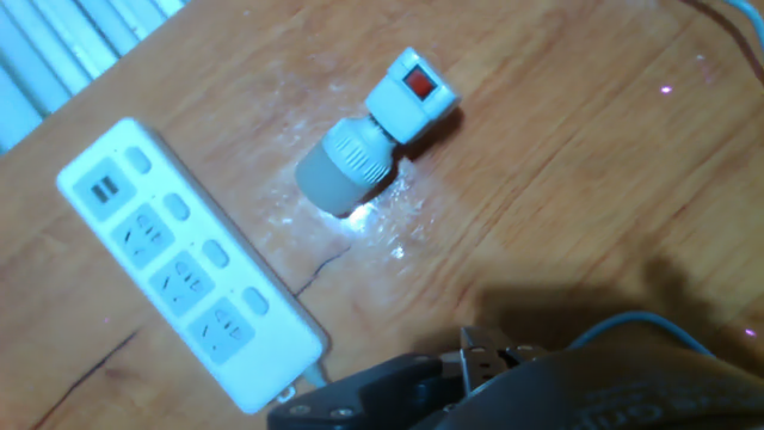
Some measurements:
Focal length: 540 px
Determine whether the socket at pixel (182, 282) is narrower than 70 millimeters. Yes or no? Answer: yes
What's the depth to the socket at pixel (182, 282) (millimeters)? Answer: 370
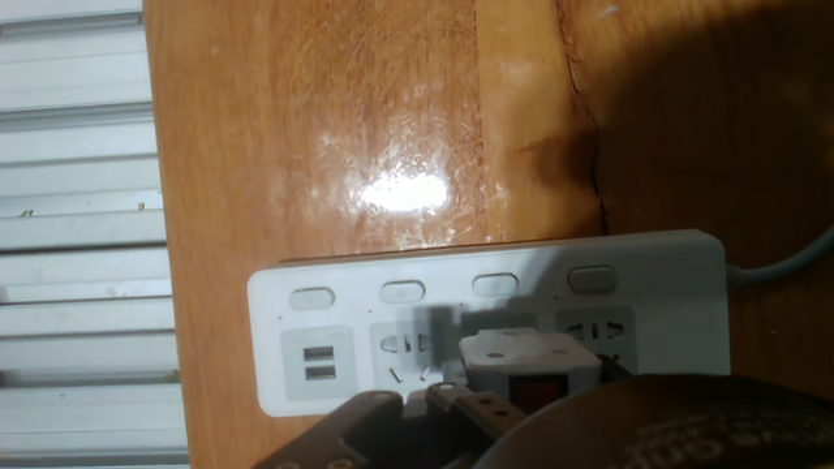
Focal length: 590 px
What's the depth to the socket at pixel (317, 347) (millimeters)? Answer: 274
